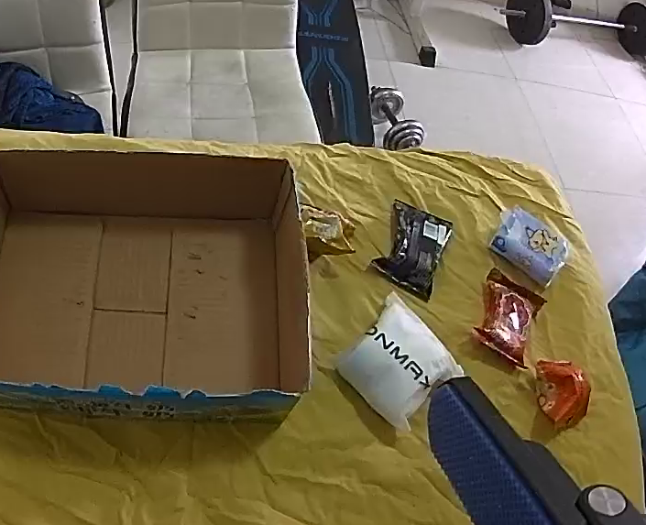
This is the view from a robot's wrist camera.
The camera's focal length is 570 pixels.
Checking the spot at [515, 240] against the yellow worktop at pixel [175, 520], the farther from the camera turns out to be the spot at [515, 240].
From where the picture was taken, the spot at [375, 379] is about 56.9 cm away.
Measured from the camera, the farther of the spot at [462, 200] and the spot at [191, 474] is the spot at [462, 200].
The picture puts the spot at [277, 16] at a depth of 126.9 cm.
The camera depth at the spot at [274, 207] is 64.3 cm.
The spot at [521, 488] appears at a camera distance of 9.1 cm.
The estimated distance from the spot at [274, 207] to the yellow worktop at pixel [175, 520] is 35.9 cm.
